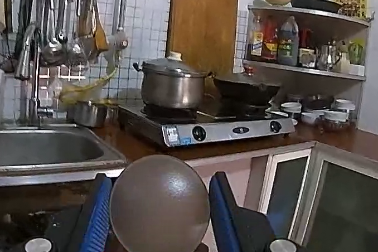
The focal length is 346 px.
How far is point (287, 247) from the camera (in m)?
0.074
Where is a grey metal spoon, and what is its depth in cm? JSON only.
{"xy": [160, 206], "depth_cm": 11.2}
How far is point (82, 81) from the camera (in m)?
1.418
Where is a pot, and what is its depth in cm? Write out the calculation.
Location: (175, 90)
Edges: (141, 91), (210, 72)
Apparent size = √((210 - 141)² + (91 - 72)²) = 72 px
Real size ≈ 27.2 cm
Distance = focal length · real size / apparent size = 346 · 27.2 / 72 = 130.7 cm
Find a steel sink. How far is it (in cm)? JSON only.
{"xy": [30, 147], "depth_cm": 104.1}
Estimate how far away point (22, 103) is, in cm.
131.2
